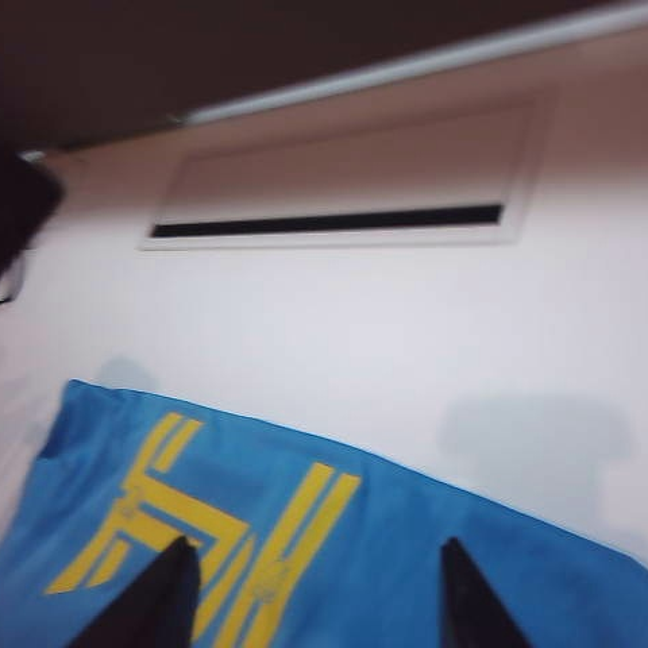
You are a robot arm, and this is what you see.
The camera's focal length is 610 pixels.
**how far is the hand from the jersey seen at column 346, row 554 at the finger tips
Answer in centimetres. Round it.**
22 cm

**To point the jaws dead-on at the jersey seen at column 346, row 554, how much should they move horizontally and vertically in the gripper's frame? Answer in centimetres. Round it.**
1 cm to the left, then 18 cm down

